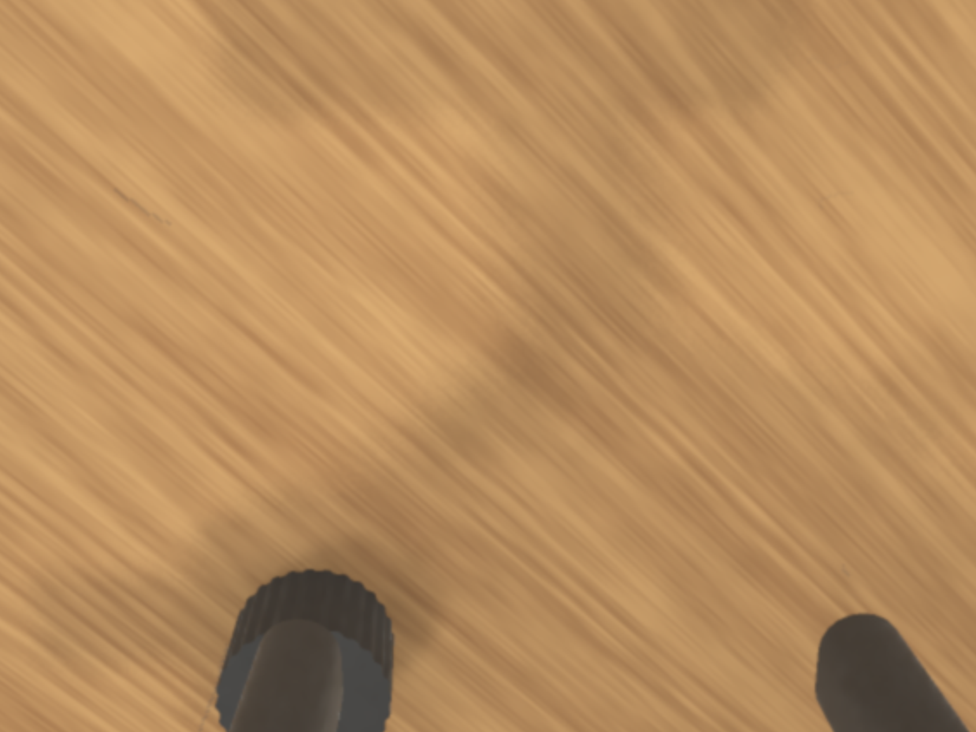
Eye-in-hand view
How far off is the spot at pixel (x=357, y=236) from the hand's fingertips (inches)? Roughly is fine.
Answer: 2 inches
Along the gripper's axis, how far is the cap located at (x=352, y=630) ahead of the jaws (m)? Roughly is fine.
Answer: 0.02 meters
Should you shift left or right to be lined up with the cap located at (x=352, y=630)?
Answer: left
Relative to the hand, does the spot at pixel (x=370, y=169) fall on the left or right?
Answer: left
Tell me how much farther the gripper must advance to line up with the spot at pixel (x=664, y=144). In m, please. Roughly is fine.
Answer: 0.04 meters
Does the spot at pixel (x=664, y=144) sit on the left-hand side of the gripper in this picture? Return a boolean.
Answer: false
